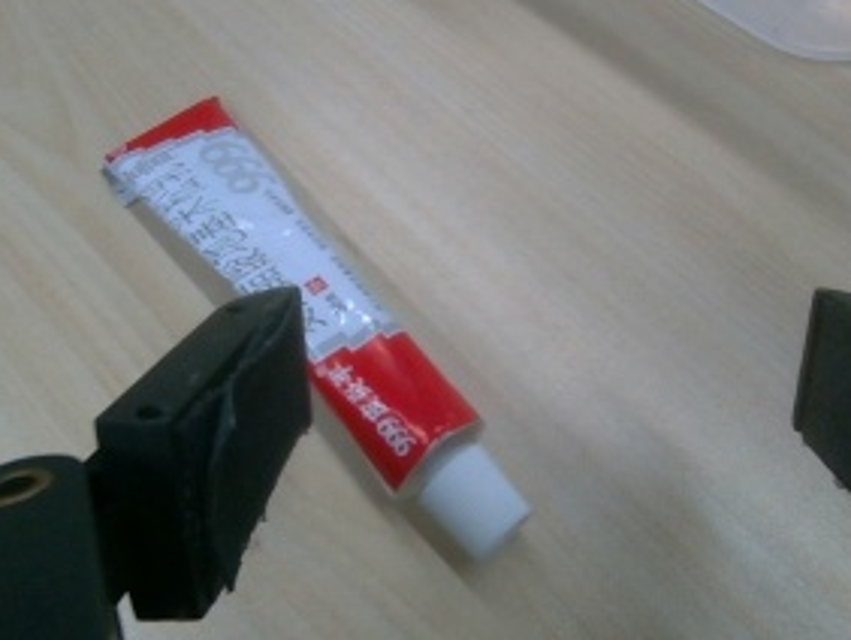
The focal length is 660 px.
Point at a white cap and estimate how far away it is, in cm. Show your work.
Position in the image: (472, 502)
Edges: (439, 465), (509, 535)
Apparent span = √((509 - 439)² + (535 - 465)²) = 99 px
True span ≈ 1.7 cm
Distance from the camera = focal length · true span / apparent span = 660 · 1.7 / 99 = 11.3 cm
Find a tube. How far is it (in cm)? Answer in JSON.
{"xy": [191, 167], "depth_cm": 14.9}
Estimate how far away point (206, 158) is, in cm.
15.1
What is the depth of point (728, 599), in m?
0.123
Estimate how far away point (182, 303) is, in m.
0.149
